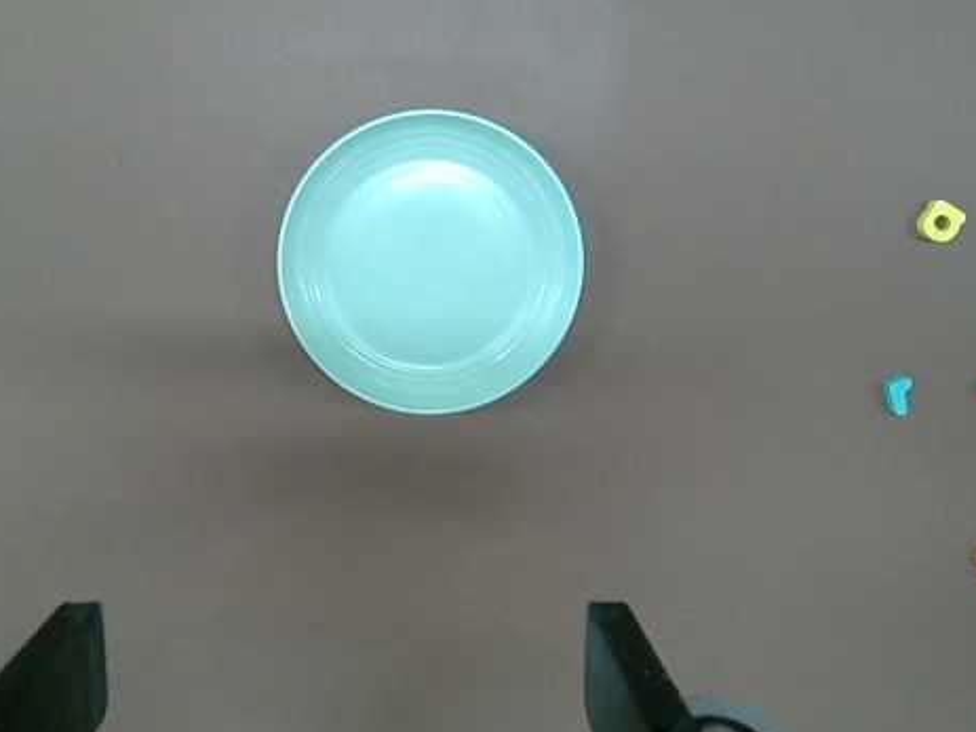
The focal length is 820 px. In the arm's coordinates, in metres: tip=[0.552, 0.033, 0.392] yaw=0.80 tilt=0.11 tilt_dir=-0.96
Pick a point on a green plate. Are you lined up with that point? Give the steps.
Green plate: pixel (431, 247)
Where the gripper would land: (394, 292)
Error right in the picture ≈ 0.024 m
Error up in the picture ≈ 0.029 m
Picture right, in the arm's axes = (cos(yaw), sin(yaw)) = (cos(0.80), sin(0.80)) = (0.697, 0.717)
Picture up, in the arm's axes = (-sin(yaw), cos(yaw)) = (-0.717, 0.697)
Move = error right × picture right + error up × picture up = 0.024 × (0.697, 0.717) + 0.029 × (-0.717, 0.697) = (-0.004, 0.037) m
New position = tip + move = (0.552, 0.033) + (-0.004, 0.037) = (0.548, 0.070) m
Distance to move = √((-0.004)² + 0.037²) = 0.037 m
Lined up (within 0.02 m)? 0.037 ≥ 0.02, so no
